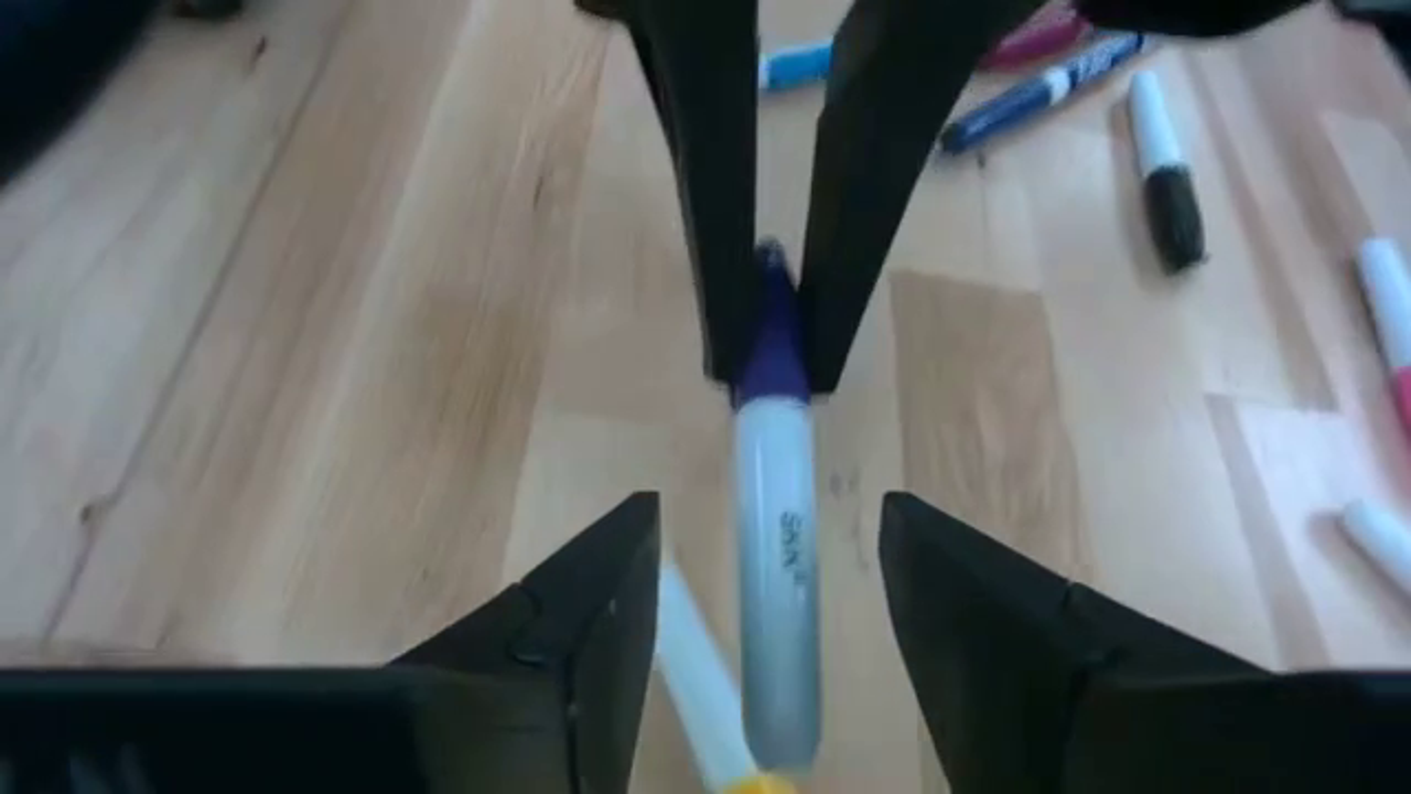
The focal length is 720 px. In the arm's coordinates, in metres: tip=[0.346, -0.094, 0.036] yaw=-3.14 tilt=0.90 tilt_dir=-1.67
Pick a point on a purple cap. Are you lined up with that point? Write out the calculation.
Purple cap: at (772, 376)
Spot straight below the gripper: (776, 528)
Offset right in the image ≈ -0.002 m
Offset up in the image ≈ 0.020 m
Image right, in the arm's axes = (cos(yaw), sin(yaw)) = (cos(-3.14), sin(-3.14)) = (-1.000, -0.002)
Image up, in the arm's axes = (-sin(yaw), cos(yaw)) = (0.002, -1.000)
Move = offset right · image right + offset up · image up = -0.002 · (-1.000, -0.002) + 0.020 · (0.002, -1.000) = (0.002, -0.020) m
Goal = tip + move = (0.346, -0.094) + (0.002, -0.020) = (0.348, -0.114) m
Distance to move = √(0.002² + (-0.020)²) = 0.02010 m
Lined up (within 0.02 m)? 0.02010 ≥ 0.02, so no
